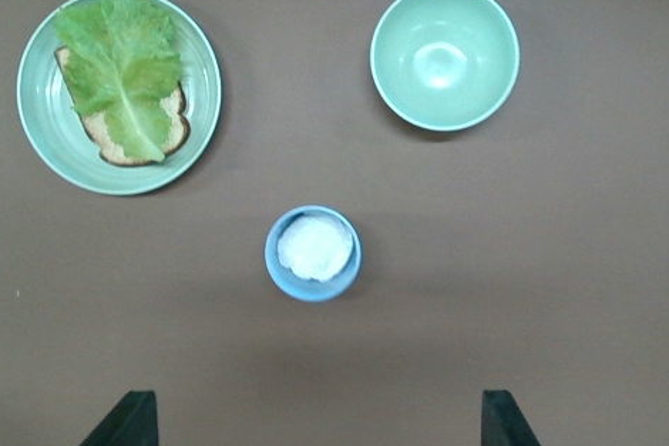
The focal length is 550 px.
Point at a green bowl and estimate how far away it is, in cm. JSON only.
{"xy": [444, 46], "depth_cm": 54.4}
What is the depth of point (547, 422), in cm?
56.5
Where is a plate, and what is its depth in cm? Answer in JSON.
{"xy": [53, 124], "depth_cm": 54.5}
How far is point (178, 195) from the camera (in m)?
0.562
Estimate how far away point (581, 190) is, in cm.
55.9
